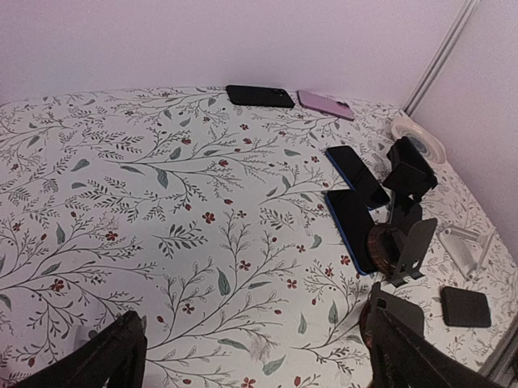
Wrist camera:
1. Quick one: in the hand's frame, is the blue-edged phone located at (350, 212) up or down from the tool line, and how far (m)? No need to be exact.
It's 0.12 metres down in the gripper's frame.
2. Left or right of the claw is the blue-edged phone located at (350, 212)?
Looks like right.
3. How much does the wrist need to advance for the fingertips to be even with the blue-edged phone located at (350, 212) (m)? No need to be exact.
I'd say 0.30 metres.
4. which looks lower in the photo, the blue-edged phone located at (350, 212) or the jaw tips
In the photo, the jaw tips appear lower than the blue-edged phone located at (350, 212).
